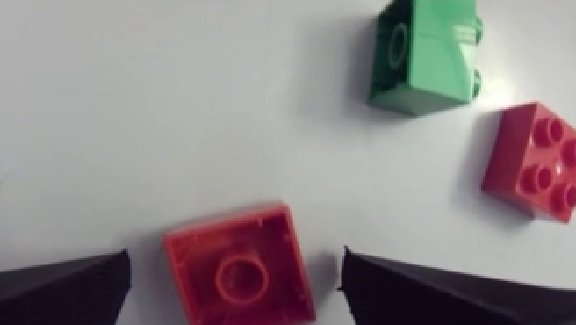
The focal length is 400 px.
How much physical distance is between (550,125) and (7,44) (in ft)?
0.599

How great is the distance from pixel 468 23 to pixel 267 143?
67mm

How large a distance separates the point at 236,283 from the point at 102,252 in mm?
45

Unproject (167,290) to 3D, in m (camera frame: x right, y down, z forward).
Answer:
(-0.036, 0.040, 0.114)

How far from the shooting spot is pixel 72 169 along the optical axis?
0.111 metres

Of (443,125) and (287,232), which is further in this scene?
(443,125)

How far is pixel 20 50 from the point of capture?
0.354 ft

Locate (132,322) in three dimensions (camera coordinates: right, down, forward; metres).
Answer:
(-0.048, 0.051, 0.113)

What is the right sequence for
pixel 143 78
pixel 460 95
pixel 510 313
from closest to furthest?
pixel 510 313 → pixel 460 95 → pixel 143 78

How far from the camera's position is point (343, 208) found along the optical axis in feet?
0.397

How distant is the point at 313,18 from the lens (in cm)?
12.0

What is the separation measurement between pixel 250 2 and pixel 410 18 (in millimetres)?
51

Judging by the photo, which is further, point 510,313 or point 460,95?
point 460,95

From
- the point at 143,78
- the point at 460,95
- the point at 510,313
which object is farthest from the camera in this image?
the point at 143,78

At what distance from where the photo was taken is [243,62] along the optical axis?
0.117 meters

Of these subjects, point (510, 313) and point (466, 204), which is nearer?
point (510, 313)

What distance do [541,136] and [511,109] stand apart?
0.018 m

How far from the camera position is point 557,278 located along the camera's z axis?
13.3cm

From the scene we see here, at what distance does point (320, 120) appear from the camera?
12.0 centimetres

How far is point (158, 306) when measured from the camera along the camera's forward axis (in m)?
0.114

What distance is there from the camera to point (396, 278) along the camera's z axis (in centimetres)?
7.9

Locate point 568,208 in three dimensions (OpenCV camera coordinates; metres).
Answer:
(0.096, 0.015, 0.110)

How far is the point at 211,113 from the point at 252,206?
3.0 centimetres
